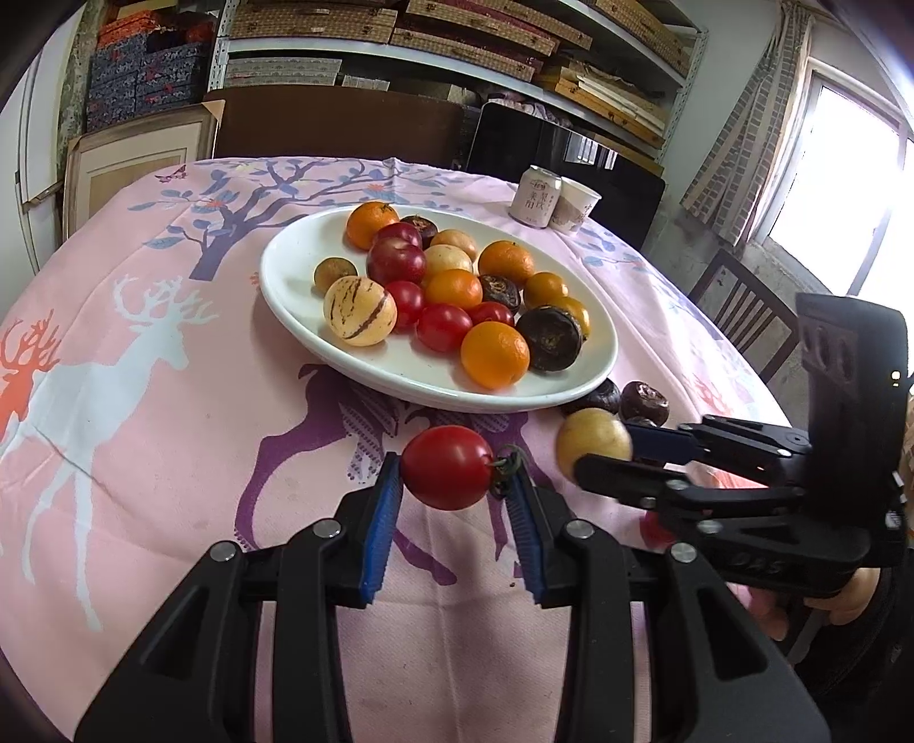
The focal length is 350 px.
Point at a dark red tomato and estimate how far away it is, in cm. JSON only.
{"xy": [445, 465], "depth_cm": 10.5}
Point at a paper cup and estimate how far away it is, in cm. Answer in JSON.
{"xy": [576, 202], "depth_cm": 47.5}
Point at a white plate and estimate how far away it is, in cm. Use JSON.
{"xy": [303, 246], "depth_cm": 23.6}
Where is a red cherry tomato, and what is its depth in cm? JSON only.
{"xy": [407, 295], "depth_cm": 20.3}
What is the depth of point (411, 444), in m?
0.112
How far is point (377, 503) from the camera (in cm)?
9.2
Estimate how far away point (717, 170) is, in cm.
101.0
